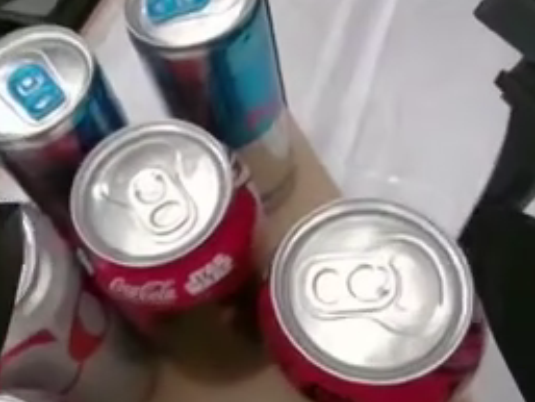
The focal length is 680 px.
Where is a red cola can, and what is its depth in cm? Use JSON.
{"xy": [165, 207], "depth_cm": 20.8}
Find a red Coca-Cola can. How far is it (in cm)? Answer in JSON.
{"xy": [373, 332], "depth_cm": 17.9}
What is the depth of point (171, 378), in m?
0.298
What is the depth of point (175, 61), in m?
0.242
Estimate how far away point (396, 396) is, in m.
0.173
